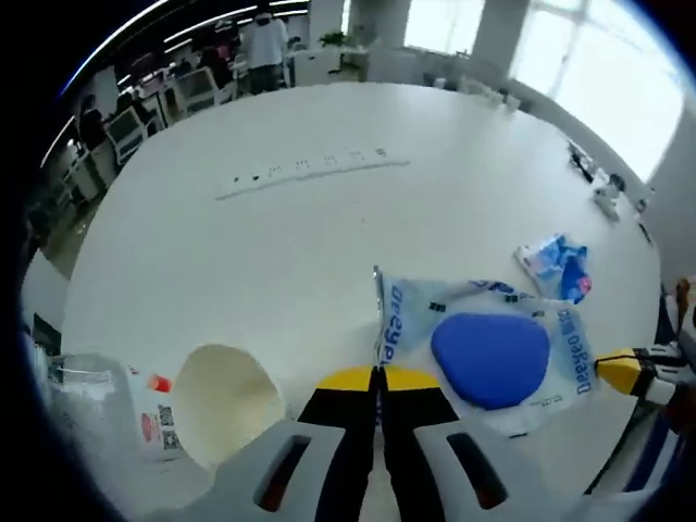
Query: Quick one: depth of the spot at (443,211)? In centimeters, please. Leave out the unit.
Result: 28.0
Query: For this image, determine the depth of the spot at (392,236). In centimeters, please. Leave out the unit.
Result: 24.8
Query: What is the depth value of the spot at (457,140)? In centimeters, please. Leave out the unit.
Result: 41.4
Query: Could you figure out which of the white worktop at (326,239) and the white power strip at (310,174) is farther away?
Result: white power strip
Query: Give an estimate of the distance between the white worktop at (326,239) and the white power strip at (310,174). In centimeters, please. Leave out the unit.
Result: 12.3
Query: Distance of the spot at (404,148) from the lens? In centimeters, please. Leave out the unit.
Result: 36.0
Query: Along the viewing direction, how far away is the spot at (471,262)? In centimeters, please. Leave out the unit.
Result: 24.1
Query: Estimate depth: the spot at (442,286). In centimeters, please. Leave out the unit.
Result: 17.2
